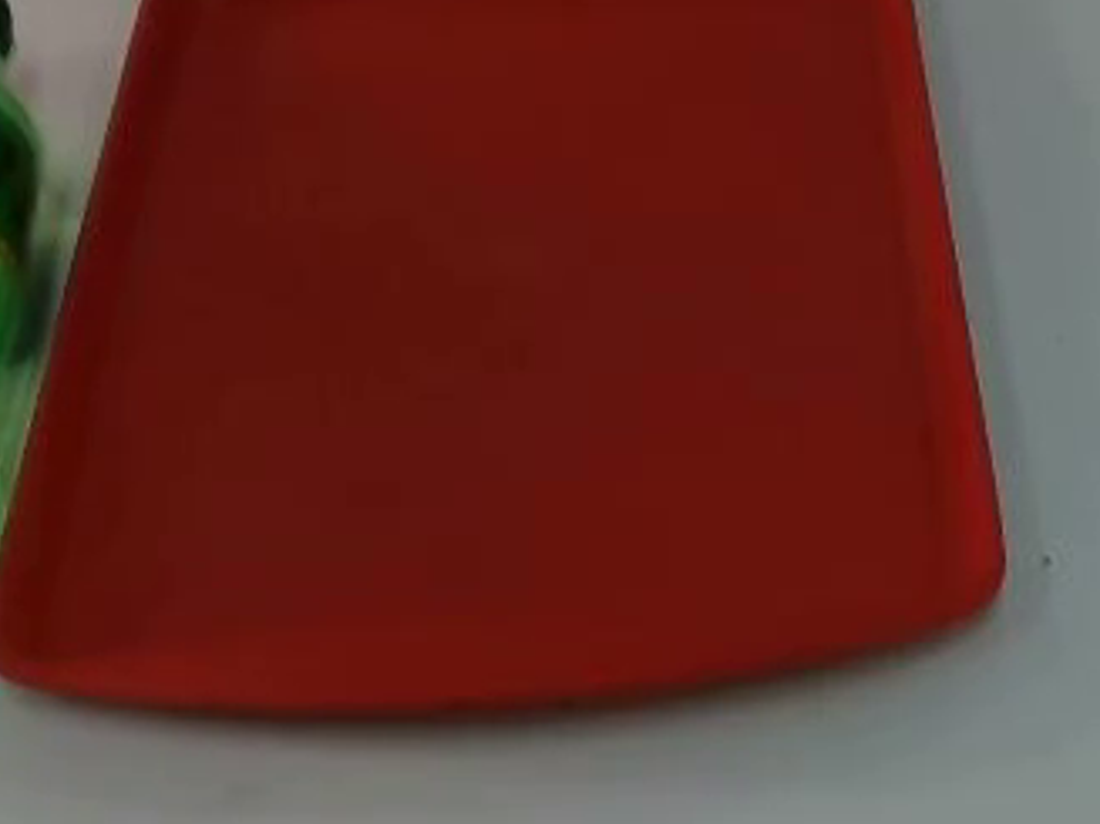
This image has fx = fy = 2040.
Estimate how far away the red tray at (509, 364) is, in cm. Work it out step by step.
Physical span ≈ 25.5 cm
Edge pixels: (63, 327), (945, 225)
Span in the image = √((945 - 63)² + (327 - 225)²) = 888 px
Distance from the camera = focal length · physical span / span in the image = 2040 · 25.5 / 888 = 58.6 cm
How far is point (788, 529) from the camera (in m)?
0.535
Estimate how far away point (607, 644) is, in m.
0.503
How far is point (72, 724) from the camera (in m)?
0.505
